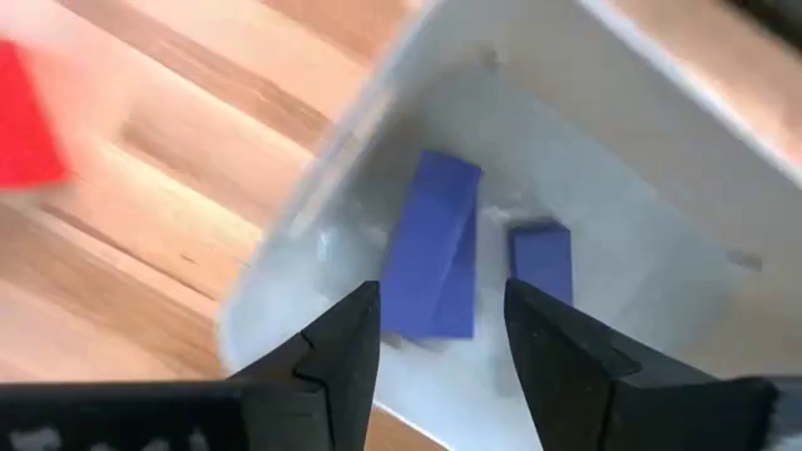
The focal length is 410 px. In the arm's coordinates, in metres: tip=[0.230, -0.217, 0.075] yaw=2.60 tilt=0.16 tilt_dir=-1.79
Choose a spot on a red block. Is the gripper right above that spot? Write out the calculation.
Red block: pixel (31, 163)
Spot straight below the gripper: (442, 242)
Offset right in the image: about -0.176 m
Offset up in the image: about 0.031 m
Image right, in the arm's axes = (cos(yaw), sin(yaw)) = (cos(2.60), sin(2.60)) = (-0.857, 0.516)
Image up, in the arm's axes = (-sin(yaw), cos(yaw)) = (-0.516, -0.857)
Move = offset right * image right + offset up * image up = -0.176 * (-0.857, 0.516) + 0.031 * (-0.516, -0.857) = (0.135, -0.117) m
Target = tip + move = (0.230, -0.217) + (0.135, -0.117) = (0.365, -0.334) m
Length of the move = sqrt(0.135^2 + (-0.117)^2) = 0.179 m
Lined up (within 0.02 m)? 0.179 >= 0.02, so no
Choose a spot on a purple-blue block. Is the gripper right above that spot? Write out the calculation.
Purple-blue block: pixel (539, 239)
Spot straight below the gripper: (442, 242)
Offset right in the image: about 0.043 m
Offset up in the image: about -0.001 m
Image right, in the arm's axes = (cos(yaw), sin(yaw)) = (cos(2.60), sin(2.60)) = (-0.857, 0.516)
Image up, in the arm's axes = (-sin(yaw), cos(yaw)) = (-0.516, -0.857)
Move = offset right * image right + offset up * image up = 0.043 * (-0.857, 0.516) + (-0.001) * (-0.516, -0.857) = (-0.036, 0.023) m
Target = tip + move = (0.230, -0.217) + (-0.036, 0.023) = (0.194, -0.194) m
Length of the move = sqrt((-0.036)^2 + 0.023^2) = 0.043 m
Lined up (within 0.02 m)? 0.043 >= 0.02, so no
